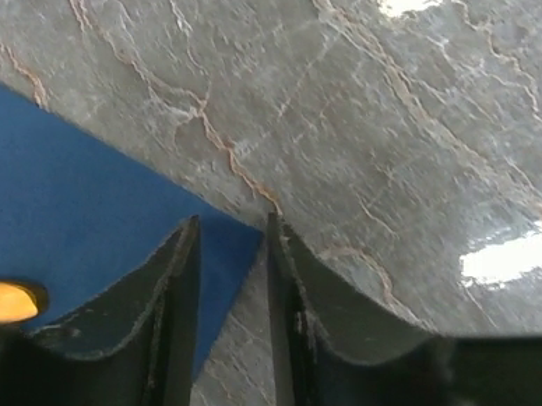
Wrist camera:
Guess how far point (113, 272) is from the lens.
Around 17.0 centimetres
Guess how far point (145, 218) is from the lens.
Around 16.4 centimetres
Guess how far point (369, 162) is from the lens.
Around 14.5 centimetres
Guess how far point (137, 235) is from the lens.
Around 16.6 centimetres
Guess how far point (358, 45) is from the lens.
Around 14.0 centimetres
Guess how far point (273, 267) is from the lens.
Around 13.5 centimetres
